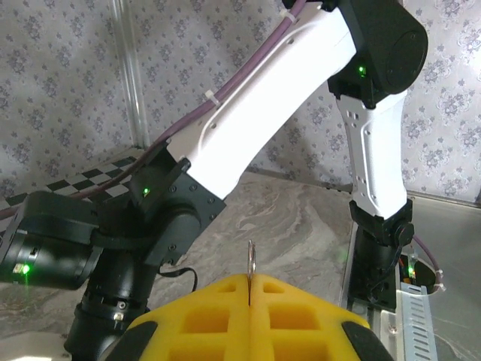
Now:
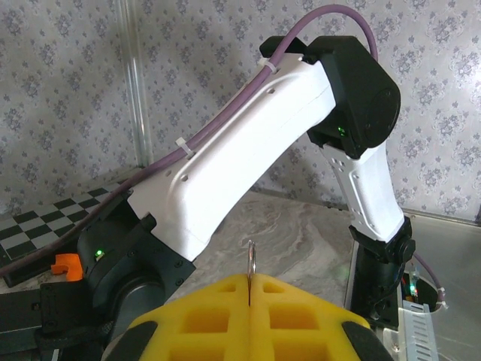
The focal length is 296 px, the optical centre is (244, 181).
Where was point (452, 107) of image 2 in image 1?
[457, 85]
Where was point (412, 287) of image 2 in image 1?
[410, 269]
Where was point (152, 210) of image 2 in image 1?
moved
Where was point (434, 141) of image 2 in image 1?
[437, 121]
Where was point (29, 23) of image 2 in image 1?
out of view
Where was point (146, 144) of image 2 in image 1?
[142, 124]
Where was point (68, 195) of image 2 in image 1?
[62, 176]
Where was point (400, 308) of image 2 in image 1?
[398, 290]
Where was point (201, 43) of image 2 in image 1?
[196, 17]
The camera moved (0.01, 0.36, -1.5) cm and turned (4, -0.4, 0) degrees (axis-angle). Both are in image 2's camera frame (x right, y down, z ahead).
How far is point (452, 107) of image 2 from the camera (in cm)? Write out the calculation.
Match in image 1: (457, 85)
Lens distortion: small
With the camera's turn undone = (457, 85) rotated by (-4, 0.4, 0) degrees = (456, 107)
Disparity in x = 456 - 452 = 4 px, too small to triangulate
Depth: about 64.9 cm
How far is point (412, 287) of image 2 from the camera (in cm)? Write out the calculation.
Match in image 1: (410, 269)
Lens distortion: small
With the camera's turn undone = (410, 269) rotated by (-4, 0.4, 0) degrees = (417, 292)
Disparity in x = 417 - 412 = 5 px, too small to triangulate
Depth: about 51.9 cm
